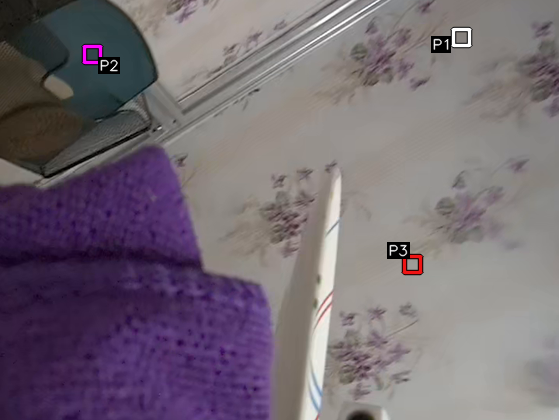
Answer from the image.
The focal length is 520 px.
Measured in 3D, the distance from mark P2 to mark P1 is 549 millimetres.
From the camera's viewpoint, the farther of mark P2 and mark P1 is mark P1.
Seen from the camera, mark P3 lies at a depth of 805 millimetres.
